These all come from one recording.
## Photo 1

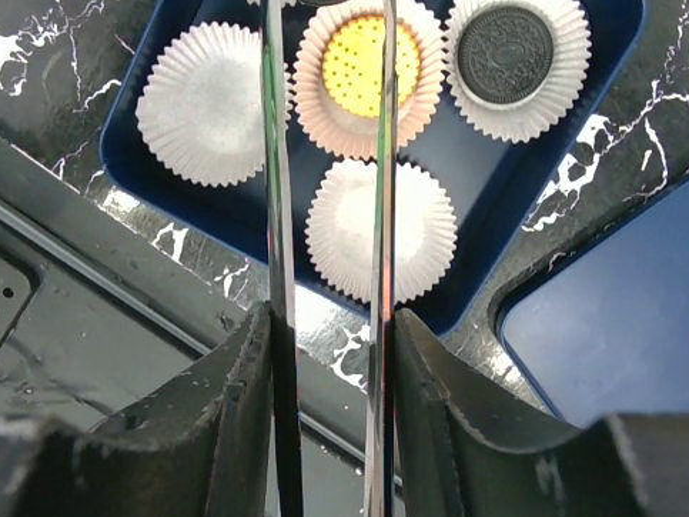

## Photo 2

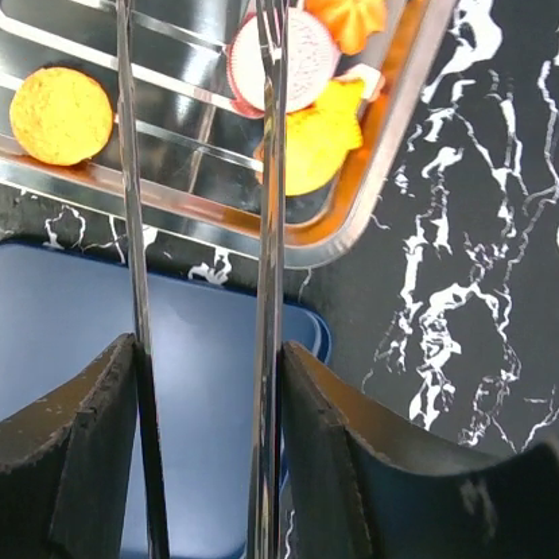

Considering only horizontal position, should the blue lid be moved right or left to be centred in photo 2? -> Right
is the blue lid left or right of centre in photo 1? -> Right
